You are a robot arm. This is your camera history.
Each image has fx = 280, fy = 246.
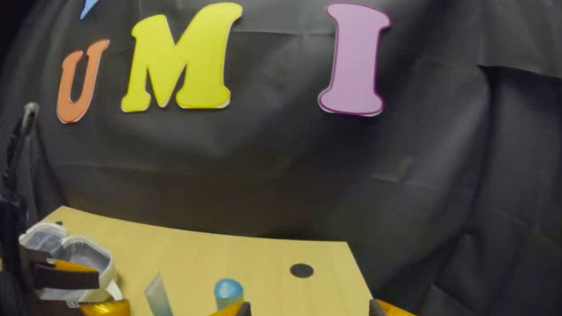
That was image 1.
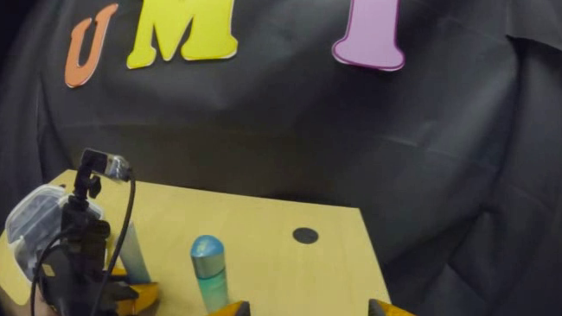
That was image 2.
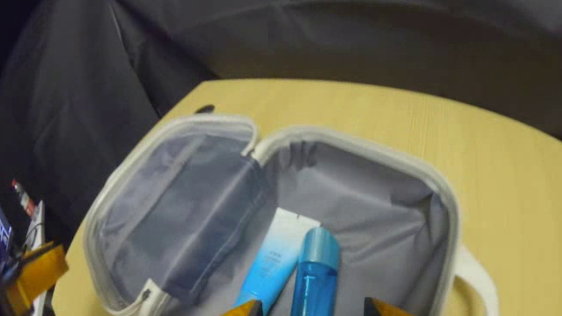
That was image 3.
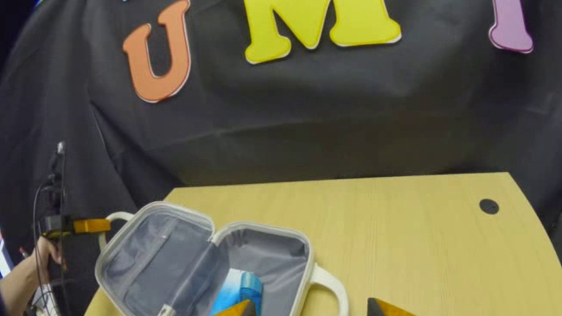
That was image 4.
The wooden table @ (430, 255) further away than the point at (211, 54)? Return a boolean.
false
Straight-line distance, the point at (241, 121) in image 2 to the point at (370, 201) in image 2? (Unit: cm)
They're about 41.3 centimeters apart.
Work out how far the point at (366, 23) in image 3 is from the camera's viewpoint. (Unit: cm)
Roughly 48.6 centimeters.
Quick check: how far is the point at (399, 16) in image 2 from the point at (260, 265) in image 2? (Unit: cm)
I'd say 70.2 centimeters.
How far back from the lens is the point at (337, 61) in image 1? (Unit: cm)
66.9 centimeters or so.
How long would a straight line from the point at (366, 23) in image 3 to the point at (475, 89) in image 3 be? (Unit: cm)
Roughly 26.8 centimeters in a straight line.
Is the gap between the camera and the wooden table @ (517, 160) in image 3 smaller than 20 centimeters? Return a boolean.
false
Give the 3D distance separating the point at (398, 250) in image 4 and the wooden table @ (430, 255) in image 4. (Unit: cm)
Around 6.8 centimeters, point to point.
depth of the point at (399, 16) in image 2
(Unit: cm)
Looks like 56.3 centimeters.
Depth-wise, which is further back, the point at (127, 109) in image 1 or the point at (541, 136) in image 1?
My answer is the point at (127, 109) in image 1.
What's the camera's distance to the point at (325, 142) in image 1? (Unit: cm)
The point at (325, 142) in image 1 sits about 71.5 centimeters away.
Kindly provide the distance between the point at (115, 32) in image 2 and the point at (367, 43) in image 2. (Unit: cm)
70.3 centimeters or so.
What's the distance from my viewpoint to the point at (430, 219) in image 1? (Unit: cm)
Depth: 74.7 centimeters.
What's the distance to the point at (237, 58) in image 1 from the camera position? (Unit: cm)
68.5 centimeters.
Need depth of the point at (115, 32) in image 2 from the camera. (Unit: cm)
I'd say 66.5 centimeters.
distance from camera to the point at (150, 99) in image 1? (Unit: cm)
72.7 centimeters.
